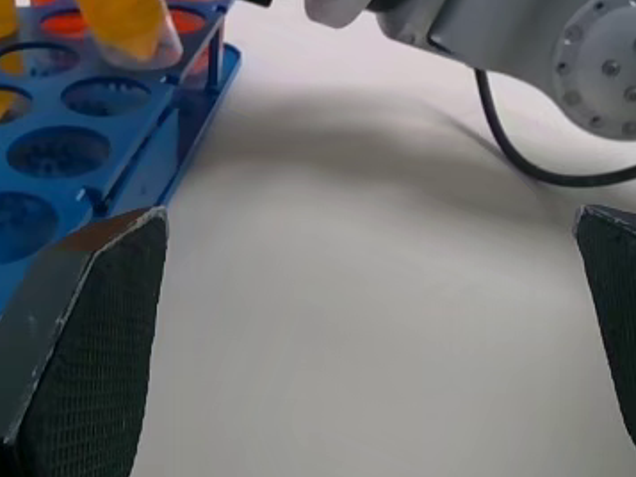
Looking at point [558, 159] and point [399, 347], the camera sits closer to point [399, 347].
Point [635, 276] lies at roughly 9 centimeters from the camera.
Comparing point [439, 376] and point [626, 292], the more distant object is point [439, 376].
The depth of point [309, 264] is 24 centimeters.
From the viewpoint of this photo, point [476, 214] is 28 centimeters away.
